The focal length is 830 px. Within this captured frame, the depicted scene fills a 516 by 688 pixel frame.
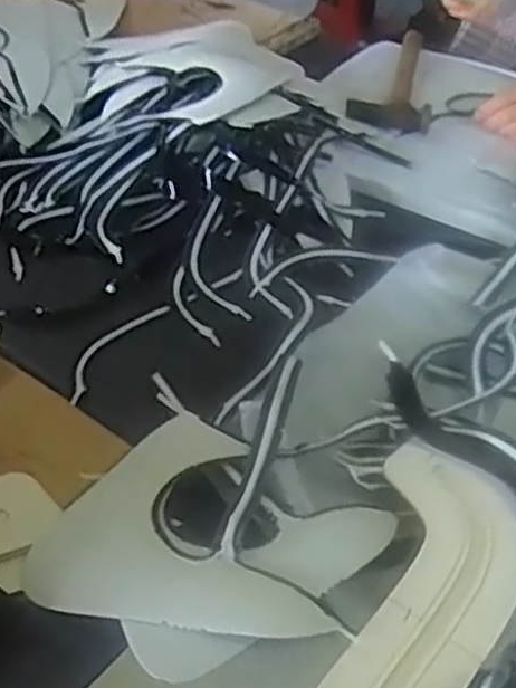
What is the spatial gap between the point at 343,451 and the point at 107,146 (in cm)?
45.4

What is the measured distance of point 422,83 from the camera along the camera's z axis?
978mm

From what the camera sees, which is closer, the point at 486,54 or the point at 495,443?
the point at 495,443

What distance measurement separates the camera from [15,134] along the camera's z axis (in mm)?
933

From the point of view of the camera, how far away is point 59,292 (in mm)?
744

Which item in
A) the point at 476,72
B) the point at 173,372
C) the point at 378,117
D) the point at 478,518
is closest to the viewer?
the point at 478,518

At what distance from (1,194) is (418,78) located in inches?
19.28

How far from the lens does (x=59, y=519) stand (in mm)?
537

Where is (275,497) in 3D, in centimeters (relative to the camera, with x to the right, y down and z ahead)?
(1.1, 10.0, 53.1)

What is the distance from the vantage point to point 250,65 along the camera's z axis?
0.93 meters

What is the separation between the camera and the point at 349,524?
0.53m

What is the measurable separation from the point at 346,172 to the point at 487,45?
0.46 meters

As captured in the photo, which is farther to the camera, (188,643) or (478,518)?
(478,518)

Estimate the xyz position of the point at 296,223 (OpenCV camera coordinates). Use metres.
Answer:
(0.036, -0.113, 0.800)

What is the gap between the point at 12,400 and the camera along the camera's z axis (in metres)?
0.62

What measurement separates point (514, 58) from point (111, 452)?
2.712ft

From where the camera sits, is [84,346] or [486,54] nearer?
[84,346]

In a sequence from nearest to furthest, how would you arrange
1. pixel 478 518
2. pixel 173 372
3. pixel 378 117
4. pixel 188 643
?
pixel 188 643 < pixel 478 518 < pixel 173 372 < pixel 378 117

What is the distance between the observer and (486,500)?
0.54 metres

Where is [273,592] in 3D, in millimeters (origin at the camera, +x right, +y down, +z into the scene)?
(9, 148, 484)

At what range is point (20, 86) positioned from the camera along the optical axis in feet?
3.13

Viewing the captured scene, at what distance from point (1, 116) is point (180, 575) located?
0.64 metres

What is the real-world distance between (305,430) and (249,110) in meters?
0.38
